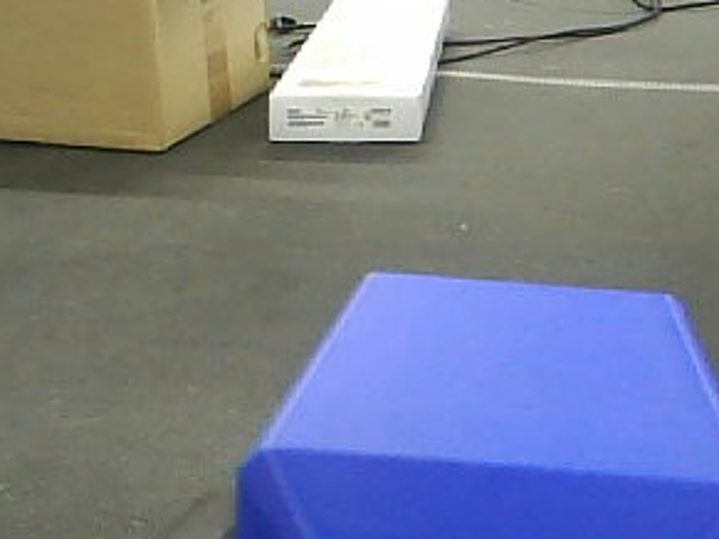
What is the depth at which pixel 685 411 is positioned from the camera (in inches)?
4.33

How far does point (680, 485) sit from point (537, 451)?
1.2 centimetres

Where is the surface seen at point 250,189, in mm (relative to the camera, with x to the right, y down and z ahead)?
(-89, -66, 1028)

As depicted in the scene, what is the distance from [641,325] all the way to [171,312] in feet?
2.223

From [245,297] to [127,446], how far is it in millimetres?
191

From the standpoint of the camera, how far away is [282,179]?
1.053 m

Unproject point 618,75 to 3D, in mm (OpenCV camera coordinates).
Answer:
(295, -222, 1375)

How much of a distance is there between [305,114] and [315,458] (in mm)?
1050

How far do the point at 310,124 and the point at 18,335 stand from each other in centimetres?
43.3

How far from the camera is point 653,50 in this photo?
1.493 meters

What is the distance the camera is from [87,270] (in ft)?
2.870

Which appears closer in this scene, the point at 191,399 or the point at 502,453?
the point at 502,453

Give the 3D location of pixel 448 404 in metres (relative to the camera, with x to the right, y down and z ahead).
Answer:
(0.008, 0.012, 0.110)

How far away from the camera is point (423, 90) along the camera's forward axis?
3.798 feet

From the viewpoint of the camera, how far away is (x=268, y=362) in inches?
28.63

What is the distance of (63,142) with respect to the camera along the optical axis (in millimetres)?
1153

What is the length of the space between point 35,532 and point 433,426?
0.508 m

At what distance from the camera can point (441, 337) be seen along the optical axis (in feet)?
0.437

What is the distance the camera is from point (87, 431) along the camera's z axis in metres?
0.663
